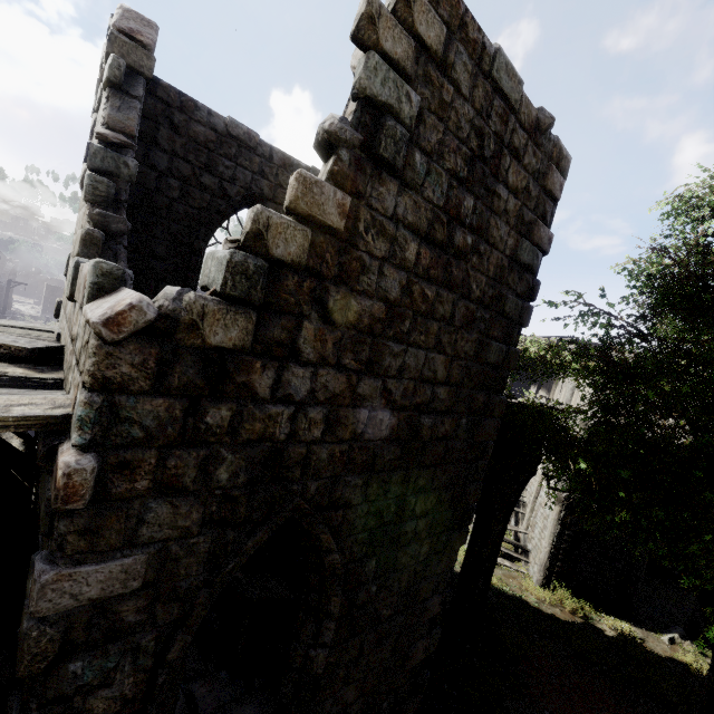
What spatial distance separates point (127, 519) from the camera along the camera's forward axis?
9.04 feet

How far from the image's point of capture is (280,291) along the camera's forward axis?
3166 millimetres

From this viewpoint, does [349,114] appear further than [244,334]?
Yes

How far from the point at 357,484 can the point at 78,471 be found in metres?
2.83

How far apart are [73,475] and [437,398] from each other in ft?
13.3

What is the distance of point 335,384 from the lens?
3799 millimetres

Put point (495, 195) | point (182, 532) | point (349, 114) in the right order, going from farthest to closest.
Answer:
1. point (495, 195)
2. point (349, 114)
3. point (182, 532)

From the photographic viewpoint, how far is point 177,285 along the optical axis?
7.67 metres

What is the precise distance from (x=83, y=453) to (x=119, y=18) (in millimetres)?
6335

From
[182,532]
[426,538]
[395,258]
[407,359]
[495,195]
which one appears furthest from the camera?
[426,538]

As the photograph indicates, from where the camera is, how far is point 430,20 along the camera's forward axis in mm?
3510

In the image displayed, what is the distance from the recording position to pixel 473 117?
4.29 m

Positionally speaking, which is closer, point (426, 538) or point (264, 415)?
point (264, 415)

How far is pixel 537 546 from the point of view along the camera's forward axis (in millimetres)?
14297

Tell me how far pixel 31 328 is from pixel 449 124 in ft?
22.7

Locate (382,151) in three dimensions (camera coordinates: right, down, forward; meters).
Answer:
(0.24, -1.98, 3.43)

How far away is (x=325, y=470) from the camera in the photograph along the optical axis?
3.97m

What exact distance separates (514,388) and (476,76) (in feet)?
67.0

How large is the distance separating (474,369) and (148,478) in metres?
4.48

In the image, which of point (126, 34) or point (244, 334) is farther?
point (126, 34)

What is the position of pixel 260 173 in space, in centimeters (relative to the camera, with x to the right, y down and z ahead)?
(-224, -425, 827)

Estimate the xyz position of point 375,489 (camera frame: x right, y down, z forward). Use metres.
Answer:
(0.24, 1.71, 4.61)

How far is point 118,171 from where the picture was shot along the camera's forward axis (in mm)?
5148
